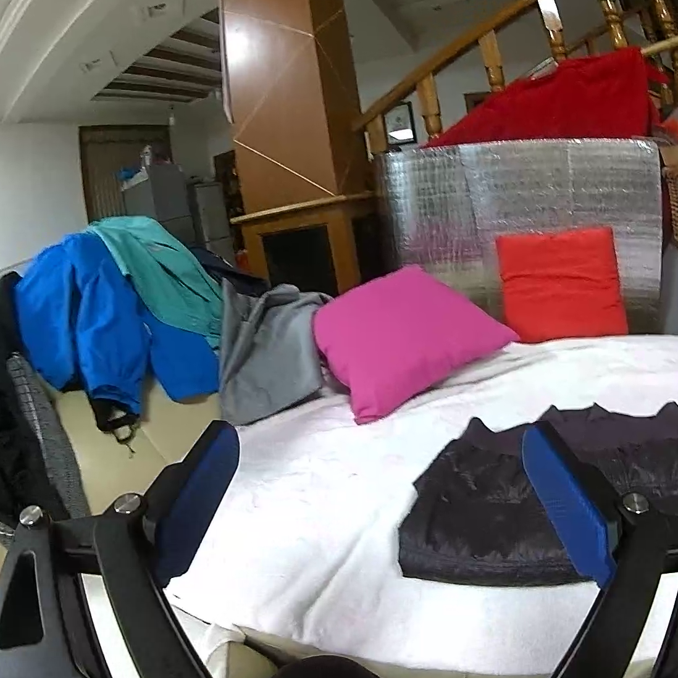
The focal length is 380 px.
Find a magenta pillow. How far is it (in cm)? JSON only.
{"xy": [400, 332], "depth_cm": 82.1}
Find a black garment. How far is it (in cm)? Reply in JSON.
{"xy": [475, 524], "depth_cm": 39.5}
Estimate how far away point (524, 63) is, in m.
3.366
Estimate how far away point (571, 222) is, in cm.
111.0
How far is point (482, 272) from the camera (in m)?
1.280
